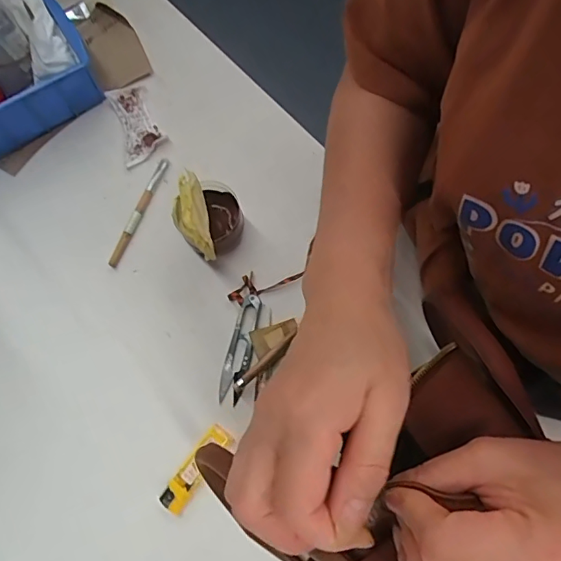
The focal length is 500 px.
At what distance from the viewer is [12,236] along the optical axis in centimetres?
51.7

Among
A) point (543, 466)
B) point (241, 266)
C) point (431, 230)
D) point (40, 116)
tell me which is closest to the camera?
point (543, 466)

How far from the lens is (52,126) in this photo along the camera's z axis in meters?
0.562

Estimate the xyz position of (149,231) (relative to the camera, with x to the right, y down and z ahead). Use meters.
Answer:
(-0.137, -0.051, 0.519)

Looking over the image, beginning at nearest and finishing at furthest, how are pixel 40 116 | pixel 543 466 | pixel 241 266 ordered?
pixel 543 466, pixel 241 266, pixel 40 116

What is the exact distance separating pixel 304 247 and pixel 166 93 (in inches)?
9.85

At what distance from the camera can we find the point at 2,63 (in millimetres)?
536

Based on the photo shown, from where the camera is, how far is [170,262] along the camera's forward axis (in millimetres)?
509

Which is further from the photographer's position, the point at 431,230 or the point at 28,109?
the point at 28,109

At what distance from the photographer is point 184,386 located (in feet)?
1.522

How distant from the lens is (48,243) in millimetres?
516

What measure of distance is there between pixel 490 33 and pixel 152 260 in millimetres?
375

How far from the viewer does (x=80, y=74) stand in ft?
1.714

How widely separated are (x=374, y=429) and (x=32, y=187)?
483 millimetres

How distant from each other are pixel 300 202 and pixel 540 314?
28.7cm

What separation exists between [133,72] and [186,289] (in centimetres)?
28.2

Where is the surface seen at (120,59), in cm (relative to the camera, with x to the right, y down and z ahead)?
(-19.0, -26.2, 58.6)

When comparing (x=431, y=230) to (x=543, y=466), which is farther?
(x=431, y=230)

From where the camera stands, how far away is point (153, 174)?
0.538 meters

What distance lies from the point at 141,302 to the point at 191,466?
16.3 centimetres

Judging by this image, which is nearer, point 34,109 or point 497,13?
point 497,13

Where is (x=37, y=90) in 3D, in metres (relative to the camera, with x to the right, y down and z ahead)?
(-0.253, -0.198, 0.516)

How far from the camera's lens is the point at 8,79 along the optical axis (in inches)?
21.84
